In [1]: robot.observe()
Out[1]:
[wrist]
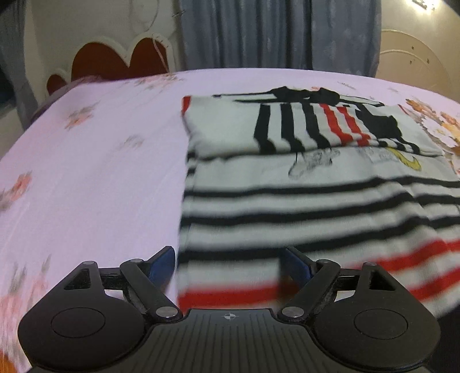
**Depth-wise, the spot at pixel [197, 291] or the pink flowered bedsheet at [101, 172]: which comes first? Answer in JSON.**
{"value": "spot at pixel [197, 291]"}

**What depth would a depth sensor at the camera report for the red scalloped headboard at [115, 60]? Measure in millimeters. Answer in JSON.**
{"value_mm": 1276}

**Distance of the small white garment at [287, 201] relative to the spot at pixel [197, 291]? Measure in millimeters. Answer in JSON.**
{"value_mm": 104}

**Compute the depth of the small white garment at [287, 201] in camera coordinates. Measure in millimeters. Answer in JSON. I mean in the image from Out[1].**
{"value_mm": 178}

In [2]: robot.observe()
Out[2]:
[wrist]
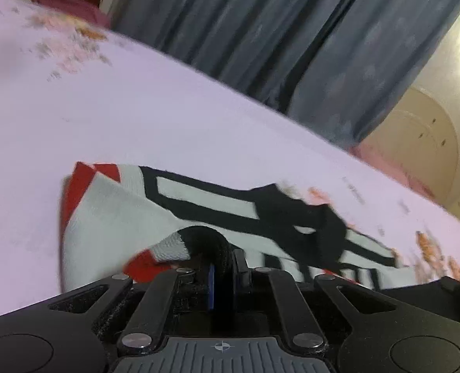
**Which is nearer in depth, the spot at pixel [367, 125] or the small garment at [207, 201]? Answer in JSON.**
{"value": "small garment at [207, 201]"}

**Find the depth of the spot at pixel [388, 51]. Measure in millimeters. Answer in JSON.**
{"value_mm": 1329}

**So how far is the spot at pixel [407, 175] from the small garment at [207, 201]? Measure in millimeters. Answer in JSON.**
{"value_mm": 2154}

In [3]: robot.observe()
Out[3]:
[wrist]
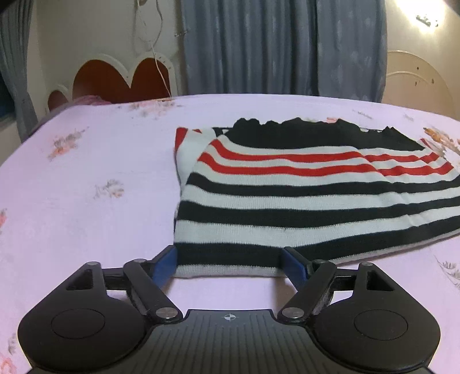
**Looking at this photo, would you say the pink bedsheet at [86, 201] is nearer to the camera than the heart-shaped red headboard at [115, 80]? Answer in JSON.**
{"value": true}

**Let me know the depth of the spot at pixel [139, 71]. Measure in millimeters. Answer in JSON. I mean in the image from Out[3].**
{"value_mm": 1318}

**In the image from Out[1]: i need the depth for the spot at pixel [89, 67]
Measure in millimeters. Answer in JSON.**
{"value_mm": 1264}

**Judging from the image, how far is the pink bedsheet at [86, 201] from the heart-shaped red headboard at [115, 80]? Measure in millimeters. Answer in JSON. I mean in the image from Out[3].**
{"value_mm": 1656}

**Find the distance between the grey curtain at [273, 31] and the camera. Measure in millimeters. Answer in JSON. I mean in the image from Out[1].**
{"value_mm": 1191}

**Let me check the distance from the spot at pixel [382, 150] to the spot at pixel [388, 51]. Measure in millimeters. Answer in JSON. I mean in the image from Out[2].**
{"value_mm": 701}

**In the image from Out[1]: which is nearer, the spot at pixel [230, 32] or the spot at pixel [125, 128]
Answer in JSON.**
{"value": "spot at pixel [125, 128]"}

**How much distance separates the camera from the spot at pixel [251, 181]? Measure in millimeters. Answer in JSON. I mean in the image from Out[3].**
{"value_mm": 210}

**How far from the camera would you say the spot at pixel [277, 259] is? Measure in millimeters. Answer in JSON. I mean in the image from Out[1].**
{"value_mm": 140}

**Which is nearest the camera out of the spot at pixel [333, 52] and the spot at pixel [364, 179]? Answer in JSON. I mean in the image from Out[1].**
{"value": "spot at pixel [364, 179]"}

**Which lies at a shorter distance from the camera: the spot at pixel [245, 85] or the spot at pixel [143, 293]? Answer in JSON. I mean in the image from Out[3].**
{"value": "spot at pixel [143, 293]"}

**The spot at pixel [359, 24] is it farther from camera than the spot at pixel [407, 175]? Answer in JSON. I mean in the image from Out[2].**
{"value": false}

